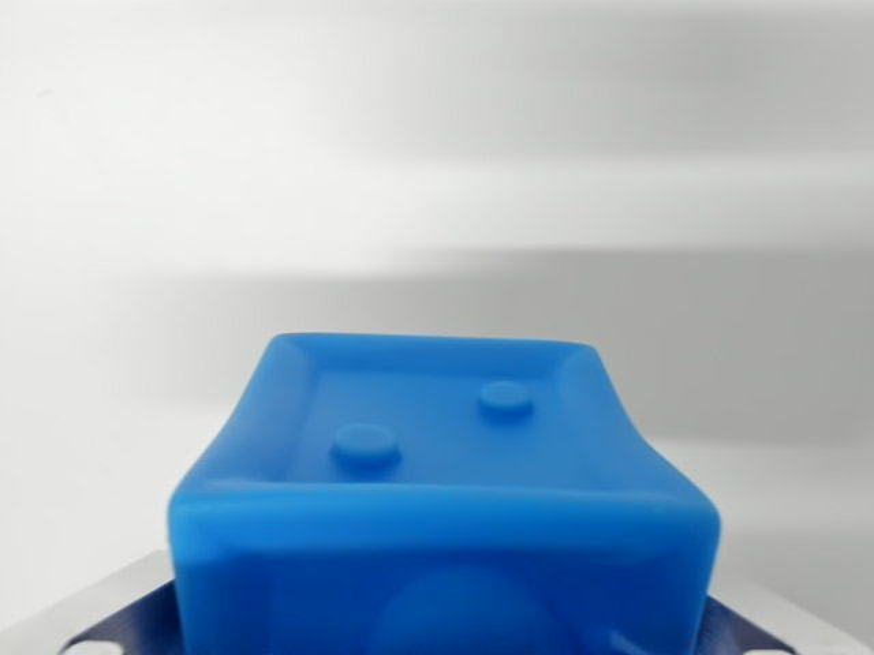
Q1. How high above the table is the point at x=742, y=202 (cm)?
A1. Roughly 0.0 centimeters.

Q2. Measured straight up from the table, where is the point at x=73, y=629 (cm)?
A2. Roughly 12.0 centimeters.

